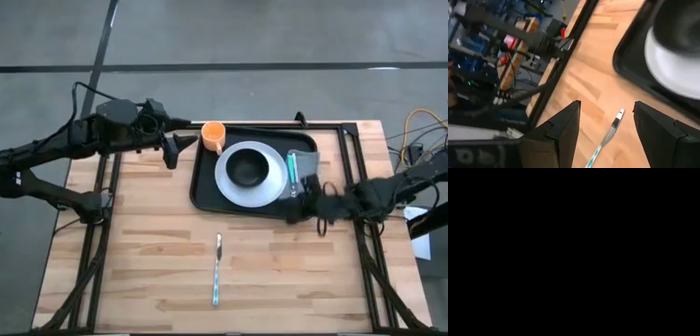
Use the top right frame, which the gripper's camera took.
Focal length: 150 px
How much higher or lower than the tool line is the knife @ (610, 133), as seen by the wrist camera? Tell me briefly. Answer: I'd say 19.4cm down.
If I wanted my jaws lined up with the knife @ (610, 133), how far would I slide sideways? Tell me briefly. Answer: Roughly 2.6cm right for the knife @ (610, 133).
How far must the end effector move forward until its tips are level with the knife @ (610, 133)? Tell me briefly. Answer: About 21.2cm.
